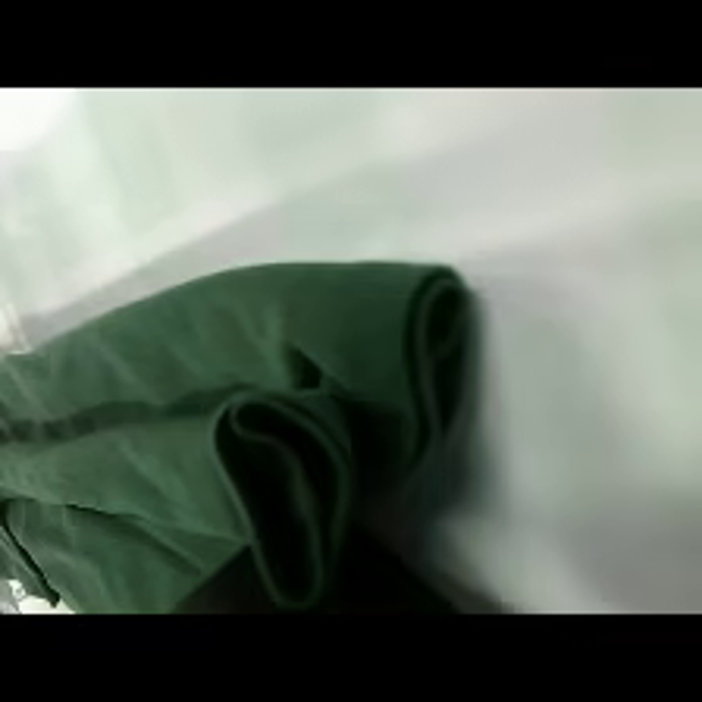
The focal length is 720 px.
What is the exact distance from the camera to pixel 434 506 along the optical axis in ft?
0.535

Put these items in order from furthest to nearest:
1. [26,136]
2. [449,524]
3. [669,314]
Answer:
[26,136] > [449,524] > [669,314]

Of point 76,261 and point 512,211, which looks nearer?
point 512,211

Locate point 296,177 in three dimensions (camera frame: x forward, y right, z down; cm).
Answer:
(16.5, -0.2, -4.9)

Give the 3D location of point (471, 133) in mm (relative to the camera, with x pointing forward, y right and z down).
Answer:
(124, 29, -44)

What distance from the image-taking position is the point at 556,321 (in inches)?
4.97

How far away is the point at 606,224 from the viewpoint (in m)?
0.113

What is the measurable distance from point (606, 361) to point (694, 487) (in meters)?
0.024

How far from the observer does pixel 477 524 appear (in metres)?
0.158

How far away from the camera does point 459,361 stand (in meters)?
0.145

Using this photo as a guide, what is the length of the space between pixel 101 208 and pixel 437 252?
0.146 metres

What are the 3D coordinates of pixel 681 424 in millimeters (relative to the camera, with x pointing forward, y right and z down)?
(116, 61, 6)

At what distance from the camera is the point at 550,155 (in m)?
0.115

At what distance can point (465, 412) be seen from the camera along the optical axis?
5.85 inches

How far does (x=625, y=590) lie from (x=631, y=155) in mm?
79

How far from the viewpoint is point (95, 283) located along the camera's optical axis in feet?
0.888

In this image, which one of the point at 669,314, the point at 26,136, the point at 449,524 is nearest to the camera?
the point at 669,314

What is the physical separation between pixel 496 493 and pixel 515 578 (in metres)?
0.020

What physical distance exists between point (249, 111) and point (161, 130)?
0.040 metres

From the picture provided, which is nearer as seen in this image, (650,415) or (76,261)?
(650,415)

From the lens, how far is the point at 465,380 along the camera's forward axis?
5.73 inches

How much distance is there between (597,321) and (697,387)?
1.8cm

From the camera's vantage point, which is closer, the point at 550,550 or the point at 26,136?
the point at 550,550
